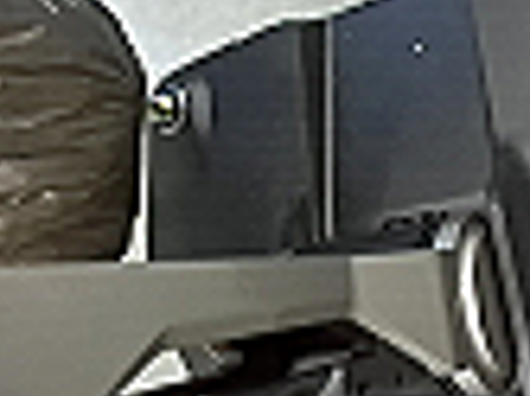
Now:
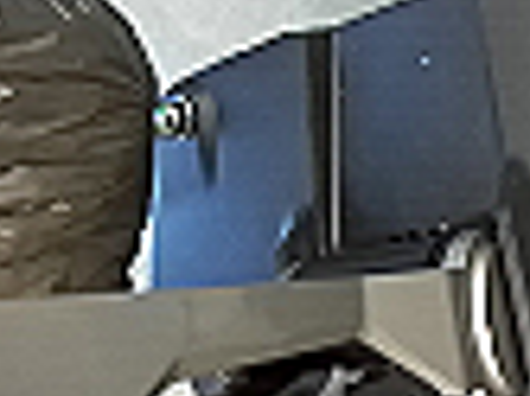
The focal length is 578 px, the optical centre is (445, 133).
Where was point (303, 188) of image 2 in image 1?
[297, 176]
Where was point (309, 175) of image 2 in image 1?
[304, 164]
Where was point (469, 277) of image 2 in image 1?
[458, 257]
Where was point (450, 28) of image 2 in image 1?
[442, 17]
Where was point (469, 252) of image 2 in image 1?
[459, 234]
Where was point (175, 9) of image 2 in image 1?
[172, 4]
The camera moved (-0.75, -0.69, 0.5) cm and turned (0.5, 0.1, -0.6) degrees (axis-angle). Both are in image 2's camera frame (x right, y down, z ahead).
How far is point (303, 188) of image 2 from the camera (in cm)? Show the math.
In image 1: (297, 176)
Lens distortion: small
Without the rotation = (297, 176) rotated by (-0.5, -0.1, 0.6) degrees = (295, 180)
Parallax in x = 295 - 303 = -8 px, too small to triangulate
Depth ≈ 52.9 cm
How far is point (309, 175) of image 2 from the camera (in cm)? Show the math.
In image 1: (304, 164)
Lens distortion: small
Without the rotation = (304, 164) rotated by (-0.5, -0.1, 0.6) degrees = (303, 168)
Parallax in y = 168 - 175 = -7 px, too small to triangulate
Depth ≈ 53.0 cm
